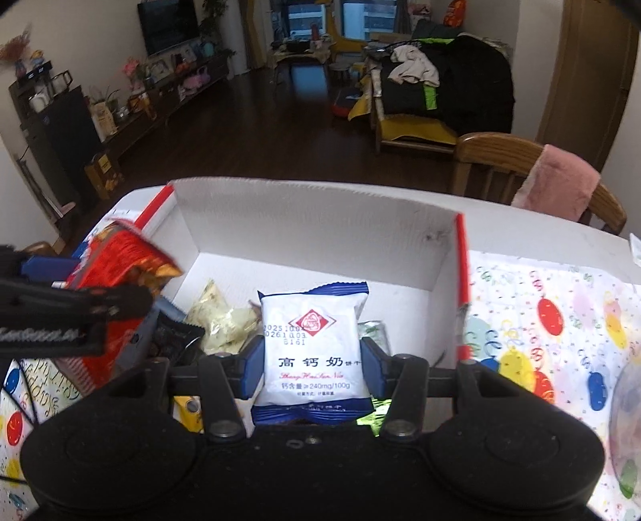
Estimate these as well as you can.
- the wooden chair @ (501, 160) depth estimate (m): 0.509
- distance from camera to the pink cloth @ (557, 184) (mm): 460
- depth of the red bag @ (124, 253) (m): 0.150
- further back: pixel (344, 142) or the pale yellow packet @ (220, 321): pixel (344, 142)
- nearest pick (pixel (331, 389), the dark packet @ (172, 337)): pixel (331, 389)
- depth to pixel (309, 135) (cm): 204.4
